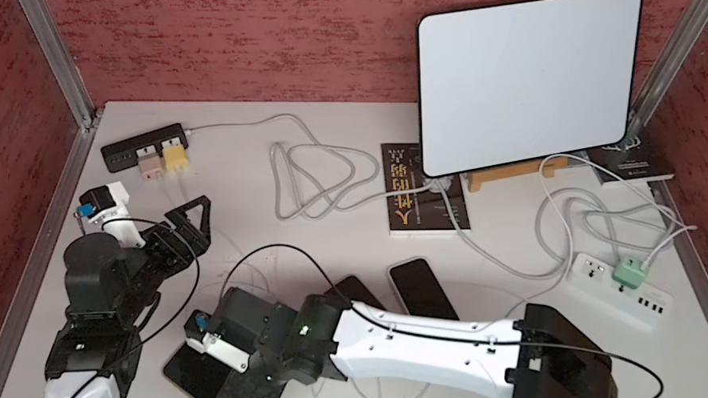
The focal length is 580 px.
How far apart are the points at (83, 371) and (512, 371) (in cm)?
40.6
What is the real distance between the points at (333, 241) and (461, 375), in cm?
57.3
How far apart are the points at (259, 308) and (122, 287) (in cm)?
15.2
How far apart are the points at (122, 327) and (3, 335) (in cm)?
48.6
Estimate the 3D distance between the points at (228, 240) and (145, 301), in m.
0.353
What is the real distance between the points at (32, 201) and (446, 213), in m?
0.759
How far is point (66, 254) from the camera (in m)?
0.612
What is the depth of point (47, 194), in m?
1.138
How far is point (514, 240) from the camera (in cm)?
104.0
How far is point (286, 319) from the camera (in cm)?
64.2
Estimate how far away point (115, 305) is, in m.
0.621
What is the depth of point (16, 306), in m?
1.005
